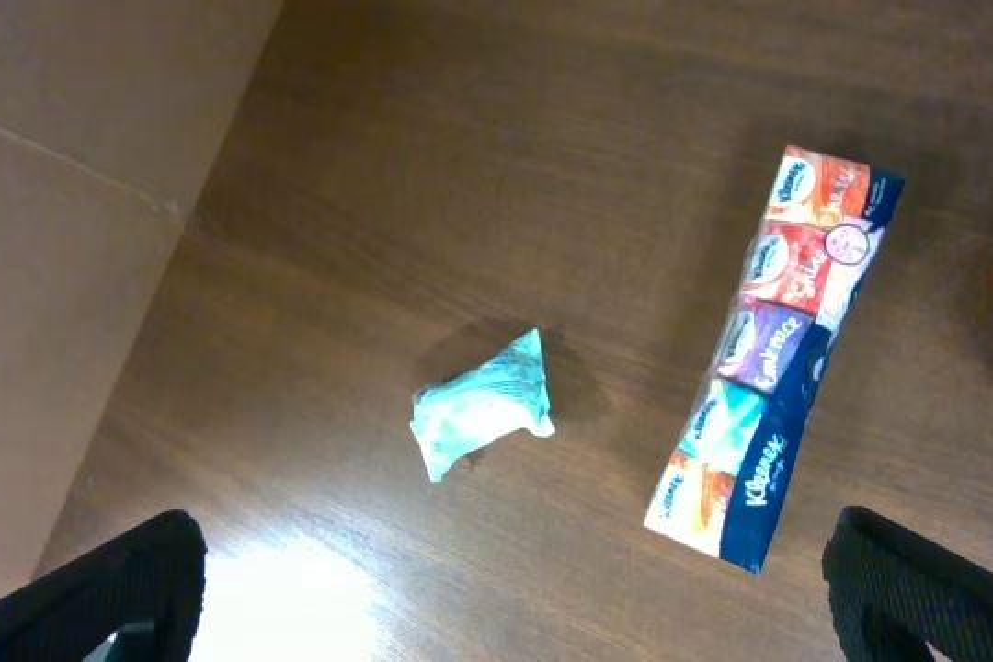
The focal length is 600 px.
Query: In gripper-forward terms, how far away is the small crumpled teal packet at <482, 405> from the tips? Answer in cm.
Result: 29.6 cm more.
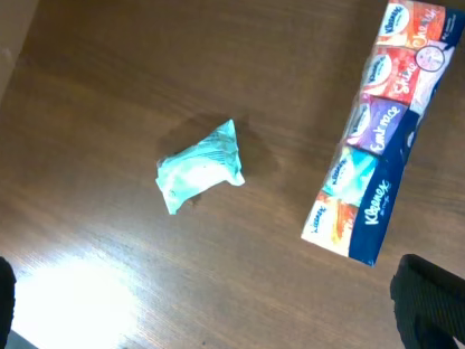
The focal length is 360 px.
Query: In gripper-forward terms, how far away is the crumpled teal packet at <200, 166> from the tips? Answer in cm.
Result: 30.5 cm more.
